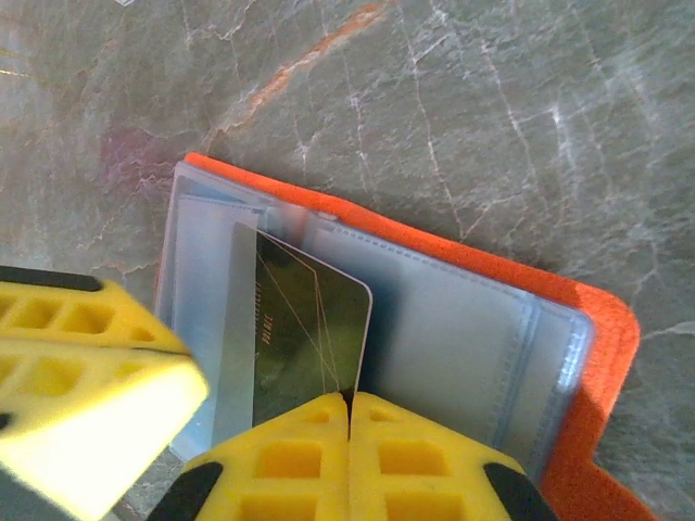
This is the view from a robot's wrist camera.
Input: Is the thin black card seen at (310, 326) still farther away than 40 mm along the line the tool tip is pointing?
Output: No.
Input: How should I move, left or right, to get my gripper in line with the thin black card seen at (310, 326)?
Output: Left.
Input: To get the tool pointing straight at the orange folding wallet seen at (599, 337), which way do I go and by how much? (in mm)
Output: Right 44 mm; up 27 mm.
